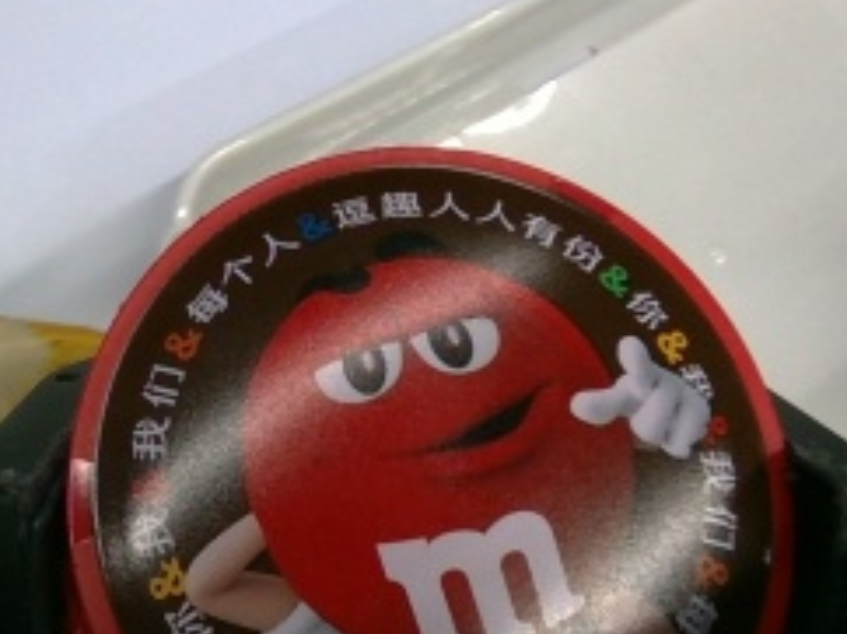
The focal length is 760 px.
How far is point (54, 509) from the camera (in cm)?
7.3
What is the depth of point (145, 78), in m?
0.270
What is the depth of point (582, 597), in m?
0.070
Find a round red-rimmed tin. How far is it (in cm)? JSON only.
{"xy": [428, 383], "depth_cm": 7.3}
